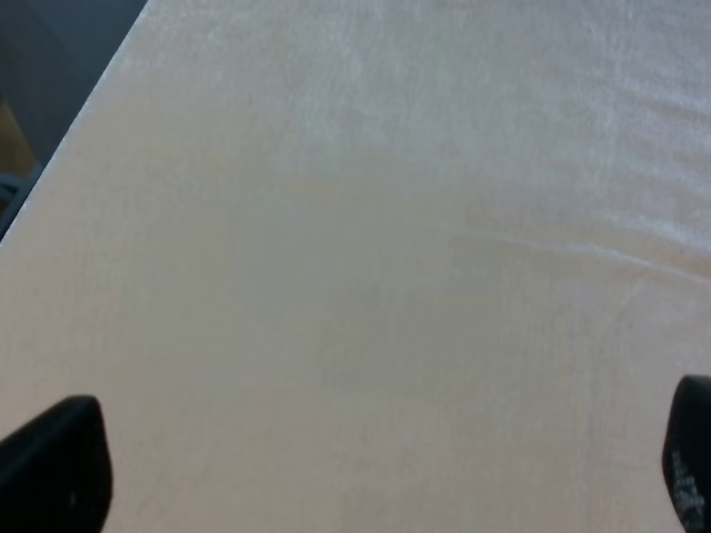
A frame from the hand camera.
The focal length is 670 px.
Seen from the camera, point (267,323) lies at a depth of 31.6 centimetres.
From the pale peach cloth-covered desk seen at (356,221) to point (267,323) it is 7.5 centimetres.
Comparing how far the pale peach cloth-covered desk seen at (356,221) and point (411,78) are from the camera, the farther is point (411,78).
